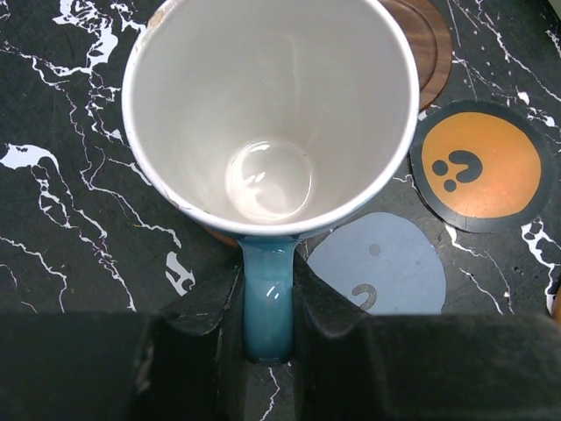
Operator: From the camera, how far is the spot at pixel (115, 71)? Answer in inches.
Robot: 8.1
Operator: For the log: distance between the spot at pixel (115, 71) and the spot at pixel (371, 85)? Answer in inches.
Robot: 6.5
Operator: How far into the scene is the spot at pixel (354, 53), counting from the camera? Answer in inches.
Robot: 4.3
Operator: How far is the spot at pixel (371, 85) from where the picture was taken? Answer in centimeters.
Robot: 11.0
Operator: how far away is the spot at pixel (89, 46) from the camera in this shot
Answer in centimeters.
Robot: 20.7
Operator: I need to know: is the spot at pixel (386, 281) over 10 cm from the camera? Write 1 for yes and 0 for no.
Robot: 1
